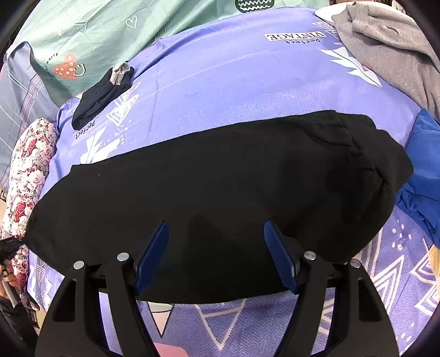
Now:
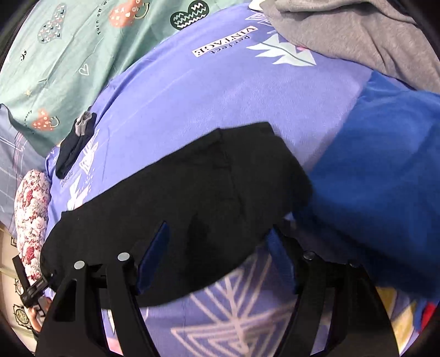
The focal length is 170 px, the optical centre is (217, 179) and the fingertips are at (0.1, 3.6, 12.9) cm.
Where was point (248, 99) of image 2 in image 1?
[340, 96]
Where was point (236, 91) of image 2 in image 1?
[327, 85]
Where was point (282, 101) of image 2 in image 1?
[364, 107]
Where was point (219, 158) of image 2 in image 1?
[338, 142]
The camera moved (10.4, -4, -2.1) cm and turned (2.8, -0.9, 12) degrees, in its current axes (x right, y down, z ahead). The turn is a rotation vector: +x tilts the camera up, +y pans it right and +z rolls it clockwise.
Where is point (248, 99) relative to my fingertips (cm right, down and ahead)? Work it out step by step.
In image 1: (340, 96)
Lens distortion: too large to triangulate
Depth by eye ≈ 19.4 cm
Right of the camera ≈ 3.9 cm
Down from the camera ≈ -10.0 cm
Offset = (right, down, depth) - fingertips = (3.9, -10.0, 19.4) - (0.1, 3.6, 12.9) = (3.8, -13.6, 6.5) cm
Is that point where the fingertips would close? no
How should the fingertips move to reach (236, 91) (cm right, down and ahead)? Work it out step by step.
In image 1: (327, 85)
Lens distortion: too large to triangulate
Depth by eye ≈ 21.1 cm
Right of the camera ≈ 2.6 cm
Down from the camera ≈ -12.1 cm
Offset = (right, down, depth) - fingertips = (2.6, -12.1, 21.1) - (0.1, 3.6, 12.9) = (2.5, -15.7, 8.2) cm
Is that point where the fingertips would close? no
